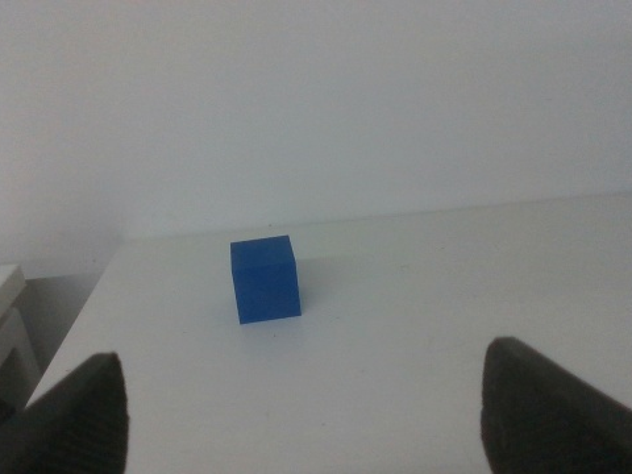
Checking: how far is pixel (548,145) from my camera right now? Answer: 64.2 cm
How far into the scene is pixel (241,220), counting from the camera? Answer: 66.5 cm
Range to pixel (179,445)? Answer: 37.1 cm
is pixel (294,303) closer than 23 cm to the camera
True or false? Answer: false
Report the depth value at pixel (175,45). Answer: 57.7 cm
